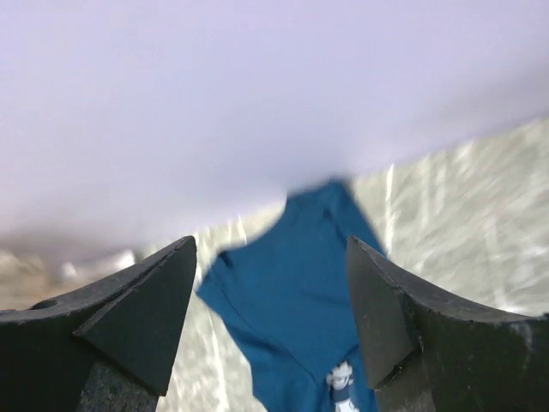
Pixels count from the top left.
true distance the spot at pixel column 401, row 74 to the spot at pixel column 299, row 34 (cm) = 10
true distance the spot at pixel column 208, row 64 to the spot at pixel column 51, row 392 (cm) = 23
true distance the spot at pixel column 181, row 204 to the spot at pixel column 258, row 260 (cm) = 14
shallower of the spot at pixel column 258, row 260 and the spot at pixel column 451, row 184 = spot at pixel column 451, row 184
z offset the spot at pixel column 208, row 64 from the spot at pixel column 51, row 392 (cm) = 18
